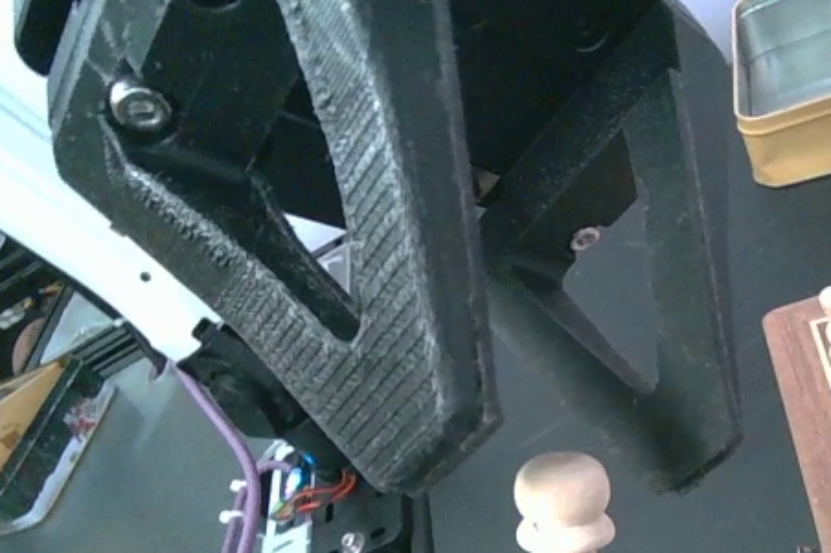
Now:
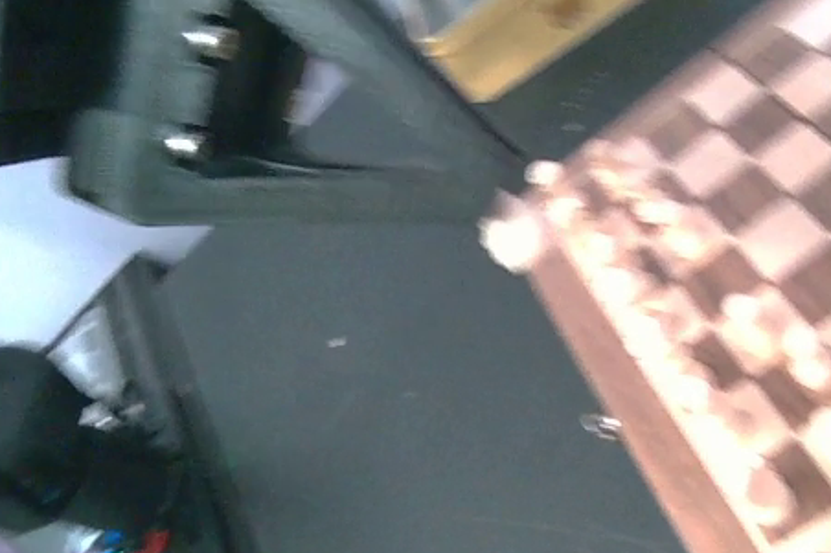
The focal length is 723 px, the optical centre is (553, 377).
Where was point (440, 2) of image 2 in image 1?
[758, 72]
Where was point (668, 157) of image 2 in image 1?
out of view
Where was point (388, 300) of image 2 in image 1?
[624, 346]
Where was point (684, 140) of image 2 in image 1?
out of view
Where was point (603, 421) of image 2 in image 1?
out of view
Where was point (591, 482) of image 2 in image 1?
out of view
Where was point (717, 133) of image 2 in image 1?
out of view
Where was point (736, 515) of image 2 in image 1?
out of view
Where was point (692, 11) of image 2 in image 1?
out of view
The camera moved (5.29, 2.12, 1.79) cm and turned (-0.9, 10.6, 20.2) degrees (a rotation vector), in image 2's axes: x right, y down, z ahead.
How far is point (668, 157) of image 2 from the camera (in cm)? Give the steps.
Same point in image 1: out of view, so can't triangulate
Depth by eye: about 35.2 cm
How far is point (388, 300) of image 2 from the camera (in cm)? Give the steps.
Same point in image 1: (624, 346)
Lens distortion: small
Corrected for the turn = (624, 346) rotated by (0.9, -10.6, -20.2) degrees = (476, 336)
Parallax in x = 476 - 388 = 88 px
Pixels from centre = 476 - 553 = -77 px
Depth = (focal length * move right - pixels from centre * move ahead) / parallax = (723 * 5.29 - (-77) * 1.79) / 88 = (3824.67 - (-137.83)) / 88 = 3962.5 / 88 = 45.0 cm
